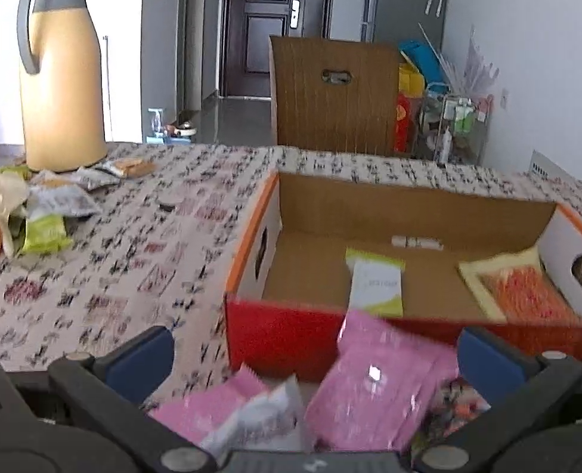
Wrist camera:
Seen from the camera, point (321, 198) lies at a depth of 46.6 cm.
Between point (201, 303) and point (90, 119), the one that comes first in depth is point (201, 303).
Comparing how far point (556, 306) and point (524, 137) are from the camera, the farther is point (524, 137).
